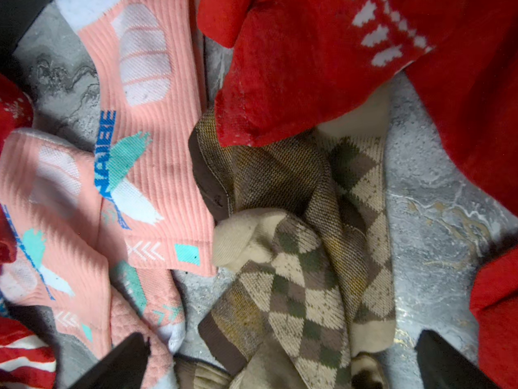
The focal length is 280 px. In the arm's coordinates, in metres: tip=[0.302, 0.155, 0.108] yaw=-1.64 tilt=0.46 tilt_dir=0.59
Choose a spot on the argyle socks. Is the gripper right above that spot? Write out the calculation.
Argyle socks: pixel (288, 291)
Where the gripper would land: (319, 280)
Gap right in the picture ≈ -0.022 m
Gap up in the picture ≈ -0.016 m
Picture right, in the arm's axes = (cos(yaw), sin(yaw)) = (cos(-1.64), sin(-1.64)) = (-0.069, -0.998)
Picture up, in the arm's axes = (-sin(yaw), cos(yaw)) = (0.998, -0.069)
Move = gap right × picture right + gap up × picture up = -0.022 × (-0.069, -0.998) + (-0.016) × (0.998, -0.069) = (-0.014, 0.023) m
New position = tip + move = (0.302, 0.155) + (-0.014, 0.023) = (0.288, 0.178) m
Length of the move = √((-0.014)² + 0.023²) = 0.027 m
Lined up (within 0.02 m)? 0.027 ≥ 0.02, so no
